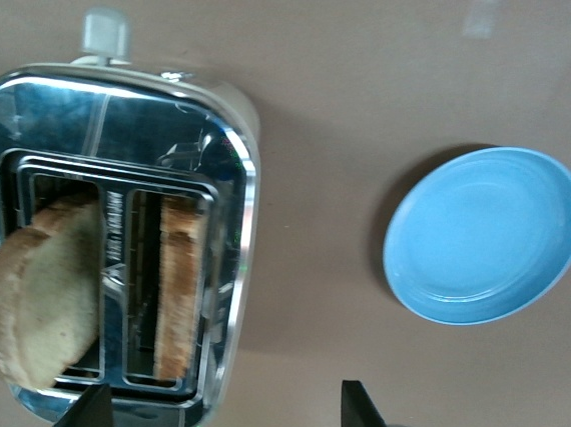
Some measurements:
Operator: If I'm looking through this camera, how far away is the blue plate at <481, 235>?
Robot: 40.8 cm.
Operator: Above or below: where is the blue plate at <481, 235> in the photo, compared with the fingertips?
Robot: Above.
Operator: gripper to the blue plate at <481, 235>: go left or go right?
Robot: Right.
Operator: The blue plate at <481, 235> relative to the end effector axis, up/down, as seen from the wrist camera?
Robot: Up: 5.0 cm.
